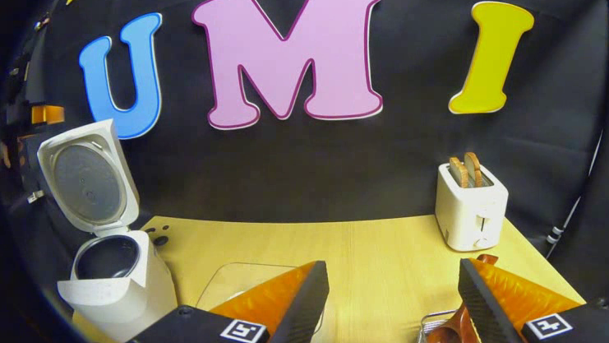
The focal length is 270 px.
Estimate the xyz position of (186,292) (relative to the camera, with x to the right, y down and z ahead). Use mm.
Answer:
(-294, 305, 502)

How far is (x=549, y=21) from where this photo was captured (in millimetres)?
304

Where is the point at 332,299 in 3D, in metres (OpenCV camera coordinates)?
(0.035, 0.278, 0.452)

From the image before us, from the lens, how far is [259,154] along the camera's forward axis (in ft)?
1.914

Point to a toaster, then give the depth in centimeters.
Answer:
(470, 208), 43.5 centimeters

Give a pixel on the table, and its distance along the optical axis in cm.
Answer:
(381, 261), 53.2 cm

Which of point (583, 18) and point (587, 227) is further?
point (587, 227)

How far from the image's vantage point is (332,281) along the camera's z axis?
0.502 metres

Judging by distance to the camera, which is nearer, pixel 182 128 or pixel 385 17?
pixel 385 17

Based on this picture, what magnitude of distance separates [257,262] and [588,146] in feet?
3.001

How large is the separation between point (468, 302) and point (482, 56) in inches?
20.87

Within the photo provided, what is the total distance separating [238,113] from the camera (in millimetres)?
512

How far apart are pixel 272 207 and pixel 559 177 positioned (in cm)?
79.2

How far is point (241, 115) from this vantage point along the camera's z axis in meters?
0.515

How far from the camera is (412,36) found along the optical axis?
0.397m

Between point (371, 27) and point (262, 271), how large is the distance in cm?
53.3

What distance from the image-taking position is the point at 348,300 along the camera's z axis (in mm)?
443

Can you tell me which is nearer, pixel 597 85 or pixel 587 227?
pixel 597 85

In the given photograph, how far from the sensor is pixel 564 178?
44.6 cm
